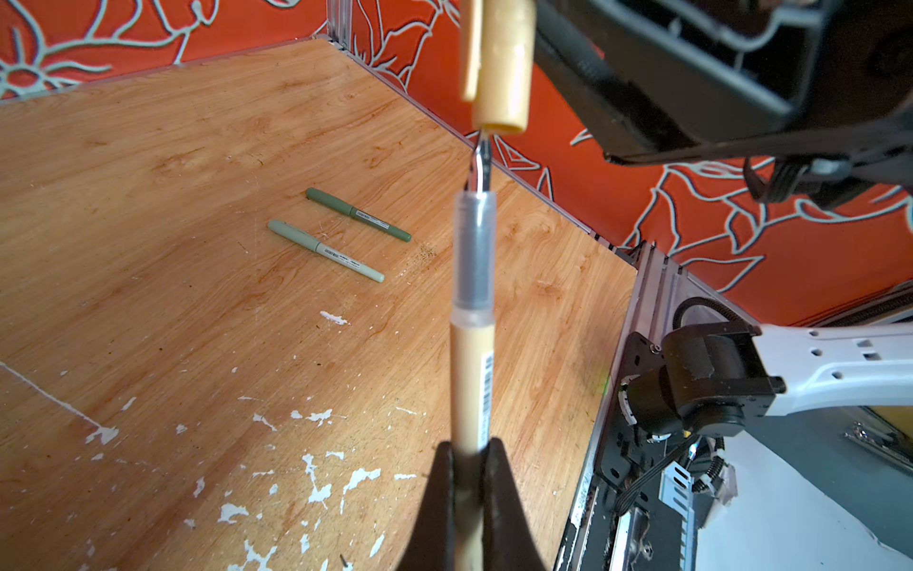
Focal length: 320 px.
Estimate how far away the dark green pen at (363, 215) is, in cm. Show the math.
Physical size ≈ 14.0 cm
Endpoints: (305, 190), (411, 237)
Size in the image = sqrt((411 - 305)^2 + (237 - 190)^2) = 116 px
Distance from the camera = focal length * physical size / size in the image = 320 * 14.0 / 116 = 38.6 cm
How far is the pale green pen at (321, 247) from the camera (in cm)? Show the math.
Physical size ≈ 14.0 cm
Endpoints: (269, 222), (384, 278)
Size in the image = sqrt((384 - 269)^2 + (278 - 222)^2) = 128 px
Distance from the camera = focal length * physical size / size in the image = 320 * 14.0 / 128 = 35.0 cm
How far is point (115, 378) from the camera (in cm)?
25.4
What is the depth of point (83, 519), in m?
0.21
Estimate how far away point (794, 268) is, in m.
0.50
